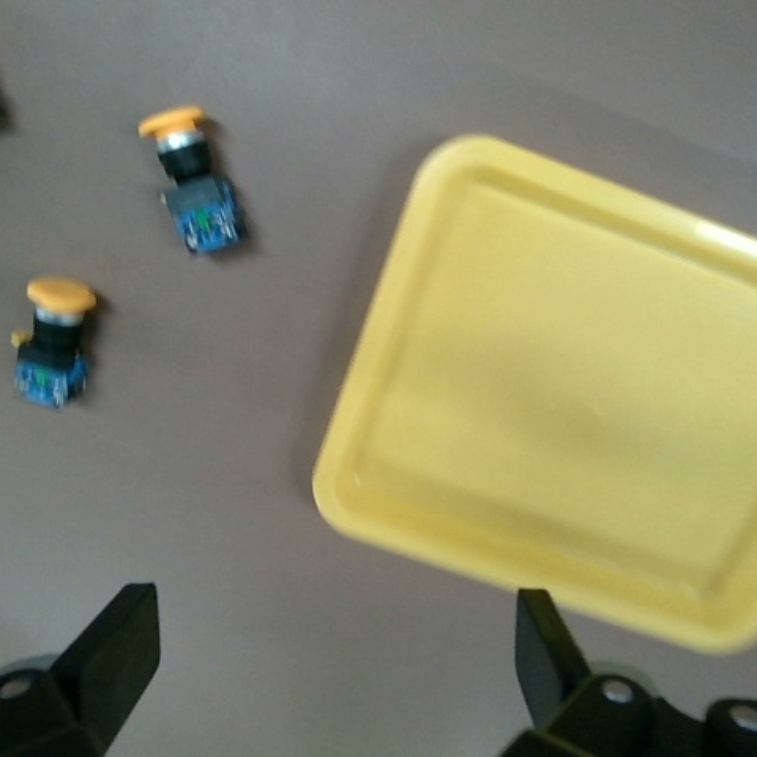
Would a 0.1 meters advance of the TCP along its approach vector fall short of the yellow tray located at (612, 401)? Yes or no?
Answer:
Yes
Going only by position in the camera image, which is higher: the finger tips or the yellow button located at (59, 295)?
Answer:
The yellow button located at (59, 295) is higher in the camera image.
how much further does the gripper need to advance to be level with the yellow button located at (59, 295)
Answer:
About 232 millimeters along the axis.
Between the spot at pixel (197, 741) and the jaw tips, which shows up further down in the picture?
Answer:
The spot at pixel (197, 741) is further down in the picture.
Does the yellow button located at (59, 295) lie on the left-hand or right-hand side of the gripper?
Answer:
Hmm, left.
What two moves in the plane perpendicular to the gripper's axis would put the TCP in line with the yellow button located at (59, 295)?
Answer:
Move 192 millimeters left and 87 millimeters up.
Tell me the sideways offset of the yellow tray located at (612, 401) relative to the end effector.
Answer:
That's 166 millimeters right.
